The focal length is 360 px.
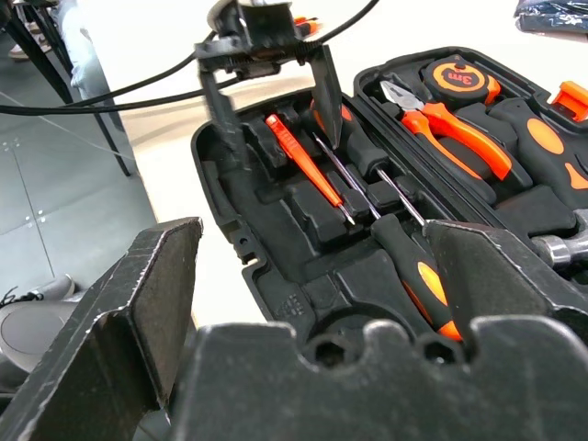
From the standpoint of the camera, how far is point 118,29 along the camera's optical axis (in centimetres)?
45.1

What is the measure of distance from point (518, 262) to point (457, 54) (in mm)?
344

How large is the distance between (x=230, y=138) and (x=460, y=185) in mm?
161

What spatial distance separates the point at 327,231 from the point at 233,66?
129 mm

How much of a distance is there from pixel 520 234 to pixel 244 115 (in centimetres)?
21.6

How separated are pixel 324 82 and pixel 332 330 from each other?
17.3 cm

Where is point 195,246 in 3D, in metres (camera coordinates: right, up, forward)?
(-0.026, -0.008, 0.100)

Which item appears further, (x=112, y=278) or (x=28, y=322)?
(x=28, y=322)

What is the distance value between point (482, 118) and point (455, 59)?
83 millimetres

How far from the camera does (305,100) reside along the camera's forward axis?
312 mm

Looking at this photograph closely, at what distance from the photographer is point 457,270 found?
8.7 cm

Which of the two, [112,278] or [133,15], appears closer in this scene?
[112,278]

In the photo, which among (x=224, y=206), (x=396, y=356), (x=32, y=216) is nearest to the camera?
(x=396, y=356)

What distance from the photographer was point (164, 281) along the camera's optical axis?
0.234 feet

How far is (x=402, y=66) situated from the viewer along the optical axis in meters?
0.34

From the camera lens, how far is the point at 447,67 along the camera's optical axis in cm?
32.9

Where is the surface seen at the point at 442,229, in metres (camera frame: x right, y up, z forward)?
(0.040, -0.003, 0.096)

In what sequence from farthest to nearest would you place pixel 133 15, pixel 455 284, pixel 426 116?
pixel 133 15 → pixel 426 116 → pixel 455 284

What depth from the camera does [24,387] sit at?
52 mm

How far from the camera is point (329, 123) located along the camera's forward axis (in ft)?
0.91

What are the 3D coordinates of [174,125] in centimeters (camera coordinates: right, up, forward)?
(-10.5, 8.5, 32.9)

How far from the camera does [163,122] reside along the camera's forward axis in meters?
0.33

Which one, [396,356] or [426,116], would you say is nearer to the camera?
[396,356]
